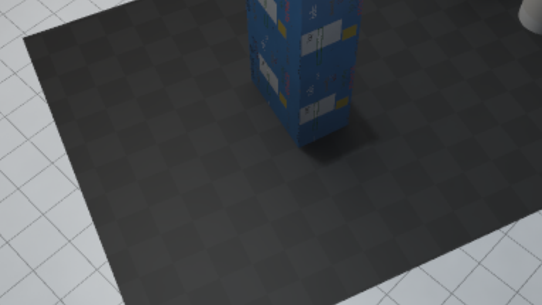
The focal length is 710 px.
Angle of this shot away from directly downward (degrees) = 34
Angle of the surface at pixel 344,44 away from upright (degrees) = 0
